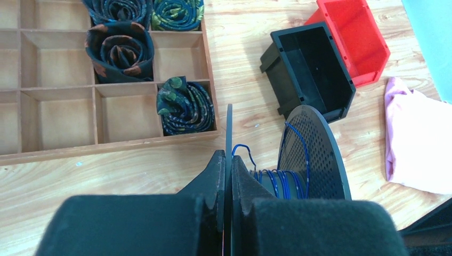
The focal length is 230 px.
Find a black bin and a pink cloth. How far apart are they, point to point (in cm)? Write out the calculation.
Black bin: at (303, 66), depth ≈ 48.0 cm
Pink cloth: at (418, 114), depth ≈ 51.3 cm
Gap in the image plane ≈ 28.8 cm
Depth gap = 51.3 - 48.0 = 3.3 cm
Total distance = √(gap in the image plane² + depth gap²) = √(28.8² + 3.3²) = 29.0 cm
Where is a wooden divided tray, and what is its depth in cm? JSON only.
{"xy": [70, 117], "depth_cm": 34.0}
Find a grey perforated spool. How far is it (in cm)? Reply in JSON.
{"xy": [328, 182], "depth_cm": 13.4}
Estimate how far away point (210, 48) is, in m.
0.43
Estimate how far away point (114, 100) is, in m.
0.36
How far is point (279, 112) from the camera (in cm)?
44.0
